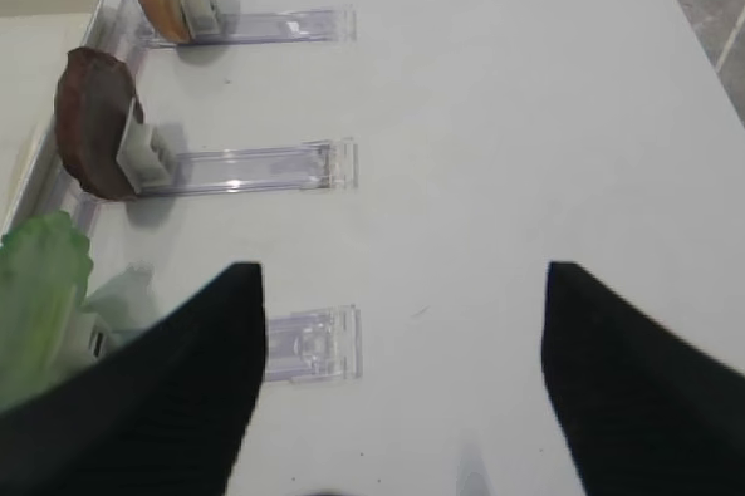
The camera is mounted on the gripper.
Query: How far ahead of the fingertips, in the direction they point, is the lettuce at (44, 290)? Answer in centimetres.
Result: The lettuce at (44, 290): 14.3 cm.
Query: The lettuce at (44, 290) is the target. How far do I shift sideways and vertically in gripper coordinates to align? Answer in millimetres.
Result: You'd move 166 mm to the left and 87 mm down.
